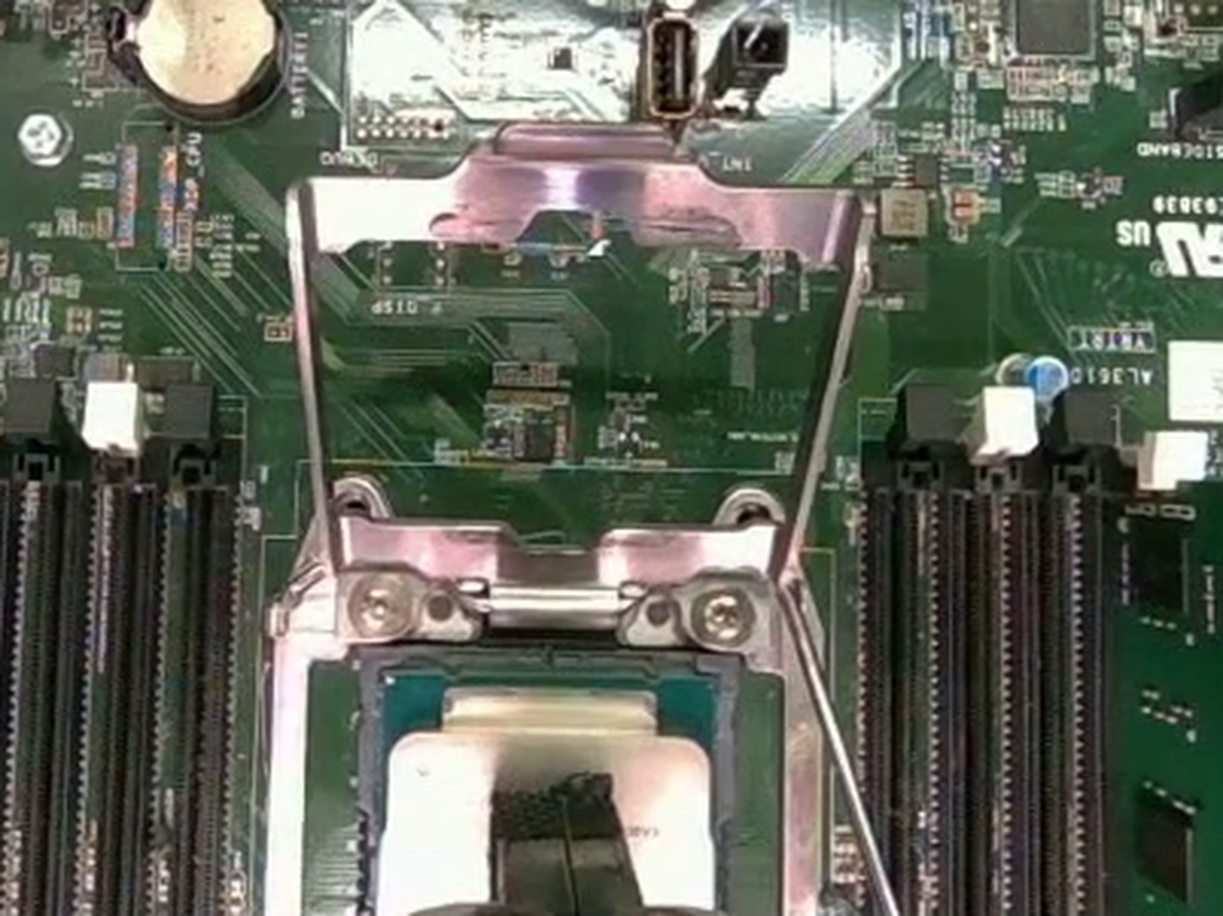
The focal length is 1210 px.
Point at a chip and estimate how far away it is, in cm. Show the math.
Location: (1051, 7)
Opposite edges: (1014, 16), (1093, 16)
Apparent span = 1093 − 1014 = 79 px
Real span ≈ 1.2 cm
Distance from the camera = focal length × real span / apparent span = 1210 × 1.2 / 79 = 18.4 cm
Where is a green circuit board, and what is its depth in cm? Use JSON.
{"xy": [570, 381], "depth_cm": 17.1}
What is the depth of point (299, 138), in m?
0.175
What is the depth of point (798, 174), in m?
0.171
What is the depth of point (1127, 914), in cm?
15.7
